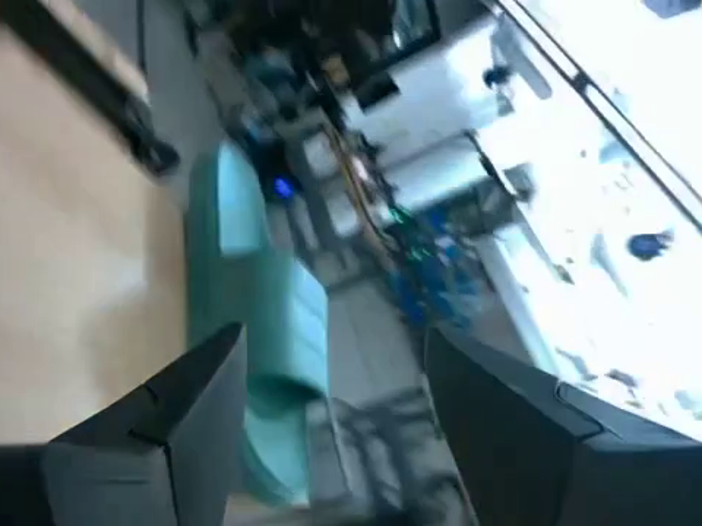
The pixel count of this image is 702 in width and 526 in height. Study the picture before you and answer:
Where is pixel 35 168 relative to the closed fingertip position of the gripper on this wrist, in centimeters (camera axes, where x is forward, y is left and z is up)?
(9.0, 14.1, 6.0)

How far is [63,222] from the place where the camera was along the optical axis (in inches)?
7.99

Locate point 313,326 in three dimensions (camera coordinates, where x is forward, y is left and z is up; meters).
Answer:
(0.291, 0.023, -0.039)

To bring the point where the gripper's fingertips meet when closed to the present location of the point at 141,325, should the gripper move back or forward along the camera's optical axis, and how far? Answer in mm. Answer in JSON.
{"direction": "forward", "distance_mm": 119}

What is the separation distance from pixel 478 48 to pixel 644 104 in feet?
7.012

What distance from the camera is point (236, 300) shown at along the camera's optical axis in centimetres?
27.3

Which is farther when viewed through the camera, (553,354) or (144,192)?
(553,354)

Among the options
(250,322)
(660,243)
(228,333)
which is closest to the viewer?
(228,333)

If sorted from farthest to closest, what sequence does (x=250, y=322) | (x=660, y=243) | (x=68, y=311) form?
(x=660, y=243), (x=250, y=322), (x=68, y=311)

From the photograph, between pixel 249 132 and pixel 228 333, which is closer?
pixel 228 333

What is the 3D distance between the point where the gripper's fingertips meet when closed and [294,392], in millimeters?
198

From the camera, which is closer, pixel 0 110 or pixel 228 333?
pixel 228 333

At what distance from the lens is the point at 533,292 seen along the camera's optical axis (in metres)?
4.524

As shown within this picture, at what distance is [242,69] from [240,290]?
4.955 metres

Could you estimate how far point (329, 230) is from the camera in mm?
3649

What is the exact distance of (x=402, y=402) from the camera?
3.014 metres

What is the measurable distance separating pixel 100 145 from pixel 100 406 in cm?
15.2

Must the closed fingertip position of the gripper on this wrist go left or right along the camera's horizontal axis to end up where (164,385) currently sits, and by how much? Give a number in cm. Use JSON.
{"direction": "left", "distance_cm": 2.8}

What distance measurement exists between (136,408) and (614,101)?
328.4 cm

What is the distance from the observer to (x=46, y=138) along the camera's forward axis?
0.215 meters

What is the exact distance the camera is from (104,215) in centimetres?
23.6

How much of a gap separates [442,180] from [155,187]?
4.283 metres

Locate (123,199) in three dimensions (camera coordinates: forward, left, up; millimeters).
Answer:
(258, 129, 36)

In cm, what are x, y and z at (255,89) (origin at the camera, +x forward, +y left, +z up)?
(467.8, 96.4, 173.5)

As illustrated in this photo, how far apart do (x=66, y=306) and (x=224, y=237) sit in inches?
5.15

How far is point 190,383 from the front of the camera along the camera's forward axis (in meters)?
0.071

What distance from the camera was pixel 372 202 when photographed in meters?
3.939
